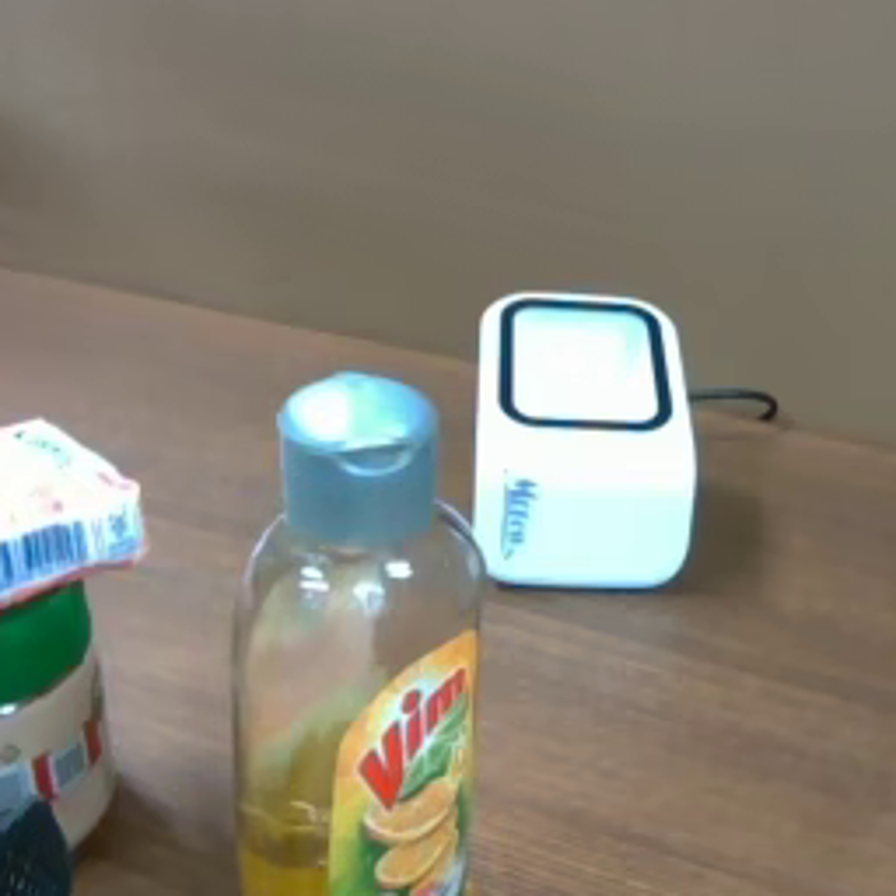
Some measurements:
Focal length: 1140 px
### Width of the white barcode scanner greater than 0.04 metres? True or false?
True.

